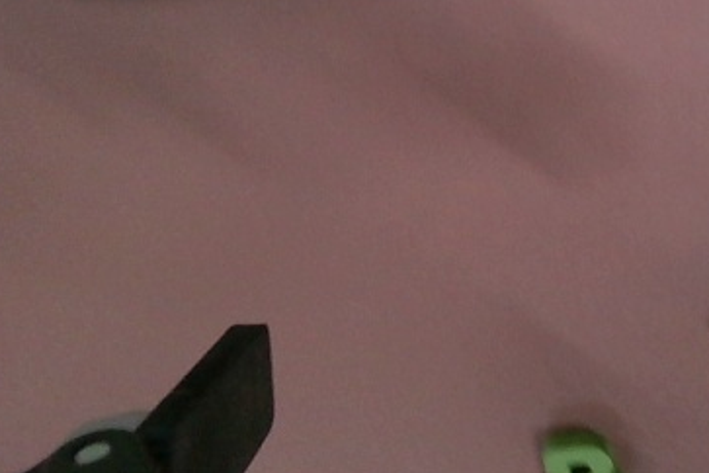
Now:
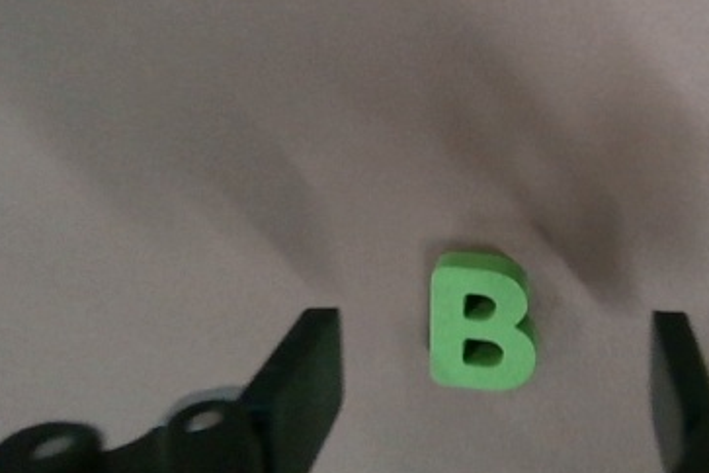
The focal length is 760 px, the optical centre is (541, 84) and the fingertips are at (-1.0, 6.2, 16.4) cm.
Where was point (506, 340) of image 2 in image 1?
out of view
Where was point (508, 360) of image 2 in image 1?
out of view
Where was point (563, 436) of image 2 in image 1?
out of view
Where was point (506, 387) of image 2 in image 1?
out of view
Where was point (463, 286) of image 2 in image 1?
[566, 459]
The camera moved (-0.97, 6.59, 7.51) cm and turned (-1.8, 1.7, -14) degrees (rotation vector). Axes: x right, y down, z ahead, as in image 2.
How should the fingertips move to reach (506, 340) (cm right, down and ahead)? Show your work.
In image 1: out of view, so can't triangulate
Depth by eye ≈ 17.3 cm
Right of the camera = (x - centre x) · depth / focal length = (506 - 541) · 17.3 / 760 = -0.8 cm
Down from the camera = (y - centre y) · depth / focal length = (340 - 84) · 17.3 / 760 = 5.8 cm
Offset = (right, down, depth) - fingertips = (-0.8, 5.8, 17.3) - (-1.0, 6.2, 16.4) = (0.2, -0.4, 0.9) cm
If I closed now, would that point be between the fingertips? maybe
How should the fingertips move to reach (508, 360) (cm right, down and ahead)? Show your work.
In image 1: out of view, so can't triangulate
Depth by eye ≈ 17.4 cm
Right of the camera = (x - centre x) · depth / focal length = (508 - 541) · 17.4 / 760 = -0.8 cm
Down from the camera = (y - centre y) · depth / focal length = (360 - 84) · 17.4 / 760 = 6.3 cm
Offset = (right, down, depth) - fingertips = (-0.8, 6.3, 17.4) - (-1.0, 6.2, 16.4) = (0.2, 0.1, 1.0) cm
If I closed now, would that point be between the fingertips? maybe
